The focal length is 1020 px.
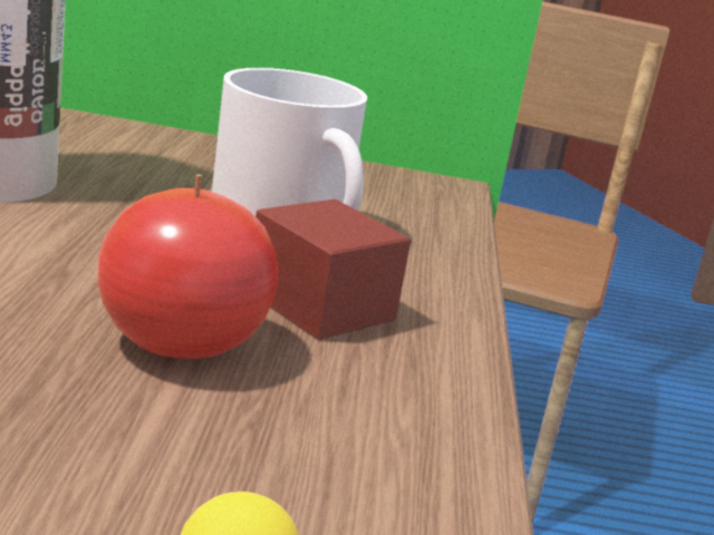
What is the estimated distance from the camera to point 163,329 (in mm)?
443

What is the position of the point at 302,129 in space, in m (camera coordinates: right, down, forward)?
(-0.031, -0.078, 0.580)

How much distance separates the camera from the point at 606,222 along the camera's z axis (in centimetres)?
192.5

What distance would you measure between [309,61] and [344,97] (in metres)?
0.16

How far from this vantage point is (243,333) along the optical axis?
460mm

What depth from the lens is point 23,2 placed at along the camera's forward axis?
57.9 cm

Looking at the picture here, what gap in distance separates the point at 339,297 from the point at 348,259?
21 millimetres

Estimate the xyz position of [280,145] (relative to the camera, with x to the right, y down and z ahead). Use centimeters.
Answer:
(-4.3, -7.0, 58.3)

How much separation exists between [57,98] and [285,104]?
155 mm

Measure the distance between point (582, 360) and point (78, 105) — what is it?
185.7 cm

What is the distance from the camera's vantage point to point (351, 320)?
20.72 inches

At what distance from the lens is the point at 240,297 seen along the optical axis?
446 millimetres

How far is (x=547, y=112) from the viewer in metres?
1.91

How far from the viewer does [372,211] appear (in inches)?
27.96

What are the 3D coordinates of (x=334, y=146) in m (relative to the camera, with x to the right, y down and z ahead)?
(-0.013, -0.070, 0.593)

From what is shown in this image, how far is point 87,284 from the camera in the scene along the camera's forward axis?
534 mm

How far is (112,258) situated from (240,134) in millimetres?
166
